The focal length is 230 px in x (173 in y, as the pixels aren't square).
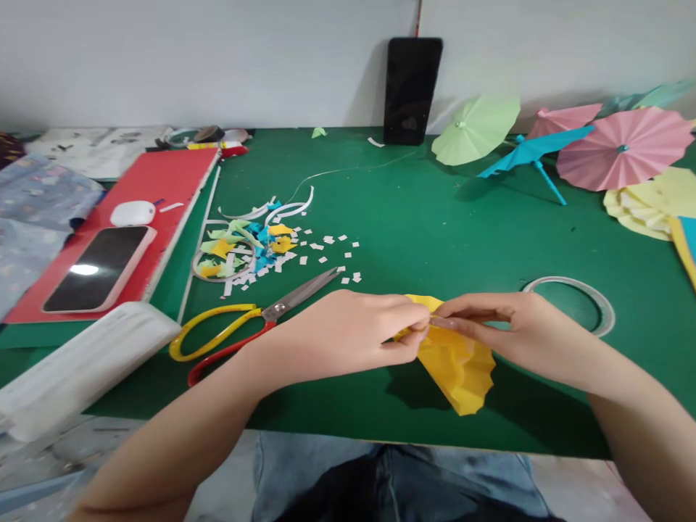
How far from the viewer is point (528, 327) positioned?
13.6 cm

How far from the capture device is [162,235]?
0.342m

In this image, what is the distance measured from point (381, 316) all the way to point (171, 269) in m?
0.311

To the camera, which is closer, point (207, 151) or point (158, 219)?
point (158, 219)

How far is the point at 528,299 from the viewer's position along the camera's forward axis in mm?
141

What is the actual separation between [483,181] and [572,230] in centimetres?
15.9

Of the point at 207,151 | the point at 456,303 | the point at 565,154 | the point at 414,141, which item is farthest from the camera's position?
the point at 207,151

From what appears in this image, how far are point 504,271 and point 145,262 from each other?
17.60 inches

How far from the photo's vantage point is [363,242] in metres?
0.311

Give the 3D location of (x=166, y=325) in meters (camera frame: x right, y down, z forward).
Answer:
(-0.183, 0.087, 0.257)

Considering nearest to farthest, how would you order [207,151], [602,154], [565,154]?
[602,154] < [565,154] < [207,151]

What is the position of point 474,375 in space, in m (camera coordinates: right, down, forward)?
(0.117, 0.140, 0.200)

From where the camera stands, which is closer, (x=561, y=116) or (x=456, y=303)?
(x=456, y=303)

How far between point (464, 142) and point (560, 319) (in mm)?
349

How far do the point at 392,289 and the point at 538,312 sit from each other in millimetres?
149

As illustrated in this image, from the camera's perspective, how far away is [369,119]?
44.1 centimetres

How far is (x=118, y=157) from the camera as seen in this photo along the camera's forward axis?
48.0 centimetres

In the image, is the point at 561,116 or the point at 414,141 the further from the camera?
the point at 414,141

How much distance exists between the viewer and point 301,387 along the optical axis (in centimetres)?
22.6

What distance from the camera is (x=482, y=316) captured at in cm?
18.2

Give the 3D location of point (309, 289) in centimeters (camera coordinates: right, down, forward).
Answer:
(-4.3, 4.4, 27.6)

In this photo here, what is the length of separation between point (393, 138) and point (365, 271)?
342 millimetres

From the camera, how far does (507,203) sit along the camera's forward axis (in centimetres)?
31.2
